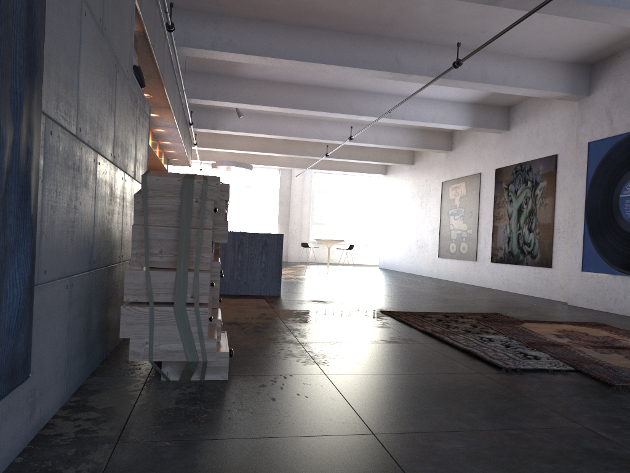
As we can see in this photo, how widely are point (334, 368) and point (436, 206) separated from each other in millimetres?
12285

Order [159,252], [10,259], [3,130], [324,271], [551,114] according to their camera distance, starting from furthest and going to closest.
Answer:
[324,271] → [551,114] → [159,252] → [10,259] → [3,130]

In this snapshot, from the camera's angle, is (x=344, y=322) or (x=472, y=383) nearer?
(x=472, y=383)

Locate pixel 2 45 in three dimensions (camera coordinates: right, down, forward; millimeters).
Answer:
(-1020, -617, 1656)

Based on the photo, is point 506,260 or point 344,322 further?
point 506,260

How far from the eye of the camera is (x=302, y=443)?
233 cm

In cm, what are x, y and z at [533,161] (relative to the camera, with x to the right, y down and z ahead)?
(389, -174, 1087)

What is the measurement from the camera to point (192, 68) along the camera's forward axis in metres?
10.1

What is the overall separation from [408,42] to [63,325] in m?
7.03

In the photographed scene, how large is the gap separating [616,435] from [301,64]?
680cm

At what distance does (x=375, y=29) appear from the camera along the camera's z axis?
7.86m

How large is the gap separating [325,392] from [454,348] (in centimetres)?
189

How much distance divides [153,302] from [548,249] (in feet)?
28.5

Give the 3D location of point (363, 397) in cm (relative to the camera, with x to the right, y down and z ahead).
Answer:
(14, 84, 307)

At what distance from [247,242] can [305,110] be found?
3.74 metres

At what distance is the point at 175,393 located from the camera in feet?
9.80

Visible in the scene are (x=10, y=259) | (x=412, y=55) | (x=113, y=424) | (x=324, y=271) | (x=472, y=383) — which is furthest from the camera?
(x=324, y=271)

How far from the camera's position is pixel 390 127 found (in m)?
14.3

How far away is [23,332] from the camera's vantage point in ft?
6.48

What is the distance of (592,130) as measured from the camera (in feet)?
29.1

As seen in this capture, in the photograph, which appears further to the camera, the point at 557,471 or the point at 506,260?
the point at 506,260

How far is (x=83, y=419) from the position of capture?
2.50 m

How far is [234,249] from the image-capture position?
27.2ft
